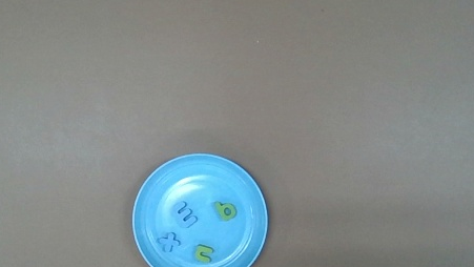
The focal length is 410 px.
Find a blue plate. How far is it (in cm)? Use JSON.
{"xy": [242, 200], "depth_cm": 62.0}
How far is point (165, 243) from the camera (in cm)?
62.2
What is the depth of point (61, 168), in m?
0.63
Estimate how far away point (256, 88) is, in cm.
62.4
